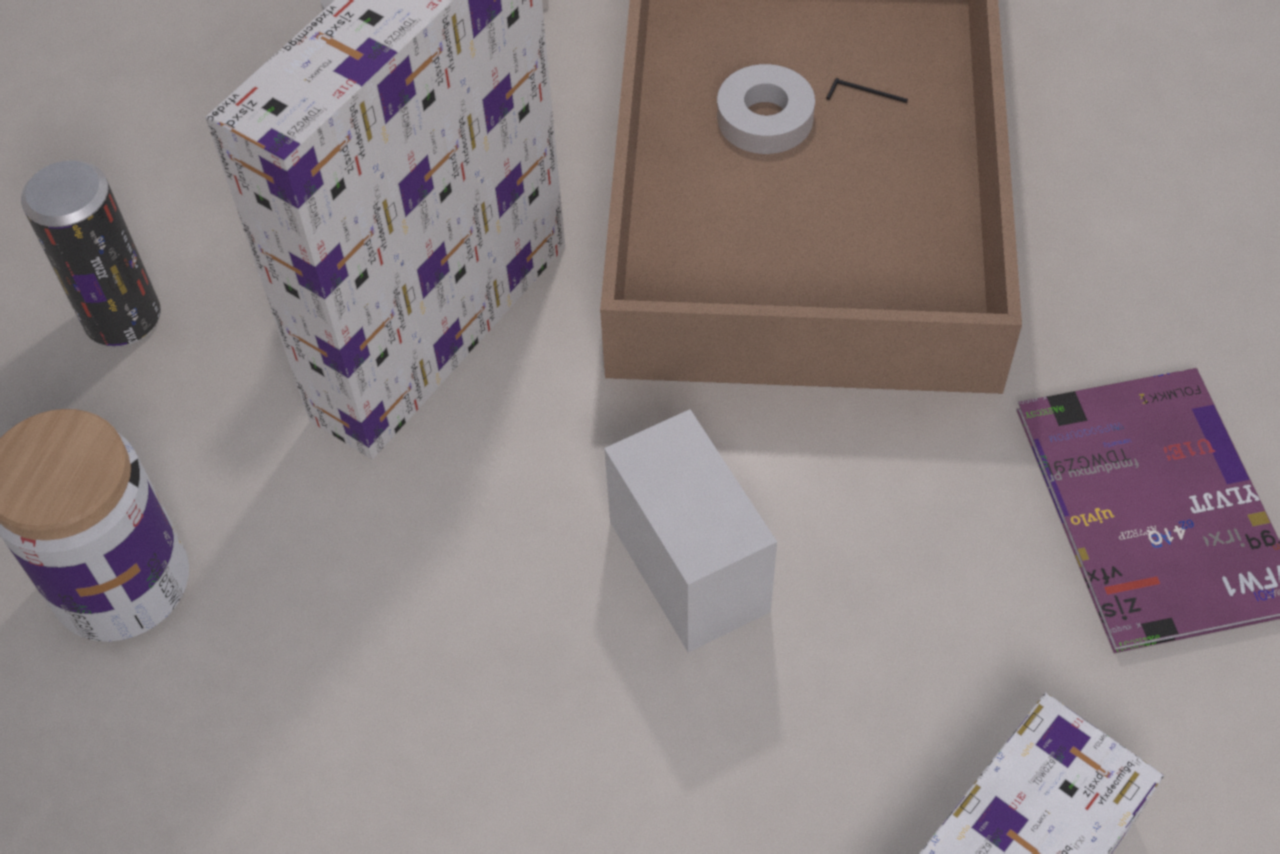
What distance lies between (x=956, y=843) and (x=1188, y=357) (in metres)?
0.41

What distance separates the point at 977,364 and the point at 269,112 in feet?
1.55

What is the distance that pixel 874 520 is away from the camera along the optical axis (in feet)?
3.44

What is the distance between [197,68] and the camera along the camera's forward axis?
1277mm

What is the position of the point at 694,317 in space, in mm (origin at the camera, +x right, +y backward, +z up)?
(34, -1050, 68)

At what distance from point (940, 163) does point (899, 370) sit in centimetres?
19.9

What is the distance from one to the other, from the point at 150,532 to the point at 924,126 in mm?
617

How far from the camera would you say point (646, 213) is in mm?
1185

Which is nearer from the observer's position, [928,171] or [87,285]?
[87,285]

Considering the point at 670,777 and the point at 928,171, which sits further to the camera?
the point at 928,171

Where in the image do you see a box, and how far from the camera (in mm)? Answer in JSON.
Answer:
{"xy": [394, 195], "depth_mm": 949}

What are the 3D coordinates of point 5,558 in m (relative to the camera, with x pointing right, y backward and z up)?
(-0.394, -1.049, -0.082)

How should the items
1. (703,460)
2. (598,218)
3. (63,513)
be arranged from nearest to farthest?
1. (63,513)
2. (703,460)
3. (598,218)

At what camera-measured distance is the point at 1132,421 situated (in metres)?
1.07

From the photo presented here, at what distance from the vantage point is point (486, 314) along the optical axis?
3.673ft

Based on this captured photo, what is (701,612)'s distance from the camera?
0.97 metres

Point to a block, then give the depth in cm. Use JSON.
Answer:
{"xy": [690, 530], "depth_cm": 94.9}

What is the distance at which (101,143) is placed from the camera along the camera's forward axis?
1.24 meters

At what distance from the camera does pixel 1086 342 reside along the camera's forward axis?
111.9cm
